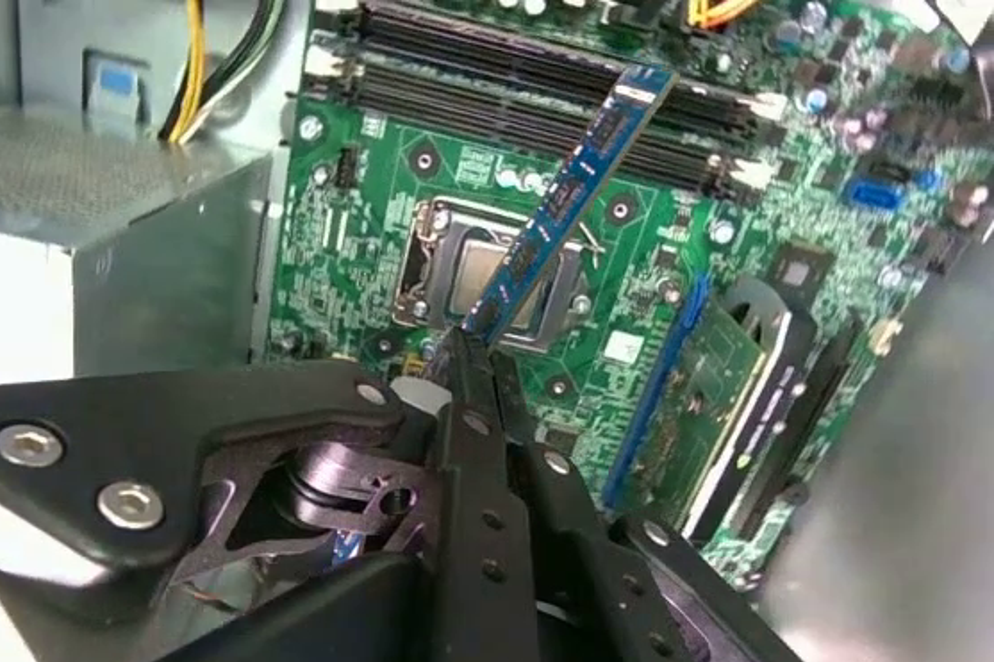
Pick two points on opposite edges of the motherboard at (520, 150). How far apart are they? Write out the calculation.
True size ≈ 24.2 cm
Endpoints: (309, 48), (896, 334)
Size in the image = sqrt((896 - 309)^2 + (334 - 48)^2) = 653 px
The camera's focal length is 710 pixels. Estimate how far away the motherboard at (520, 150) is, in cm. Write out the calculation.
Depth = focal length * true size / size in the image = 710 * 24.2 / 653 = 26.3 cm
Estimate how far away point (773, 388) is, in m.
0.215
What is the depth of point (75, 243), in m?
0.145
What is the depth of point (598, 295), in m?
0.278
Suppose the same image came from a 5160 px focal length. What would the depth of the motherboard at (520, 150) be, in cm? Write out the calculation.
Depth = focal length * true size / size in the image = 5160 * 24.2 / 653 = 191.2 cm
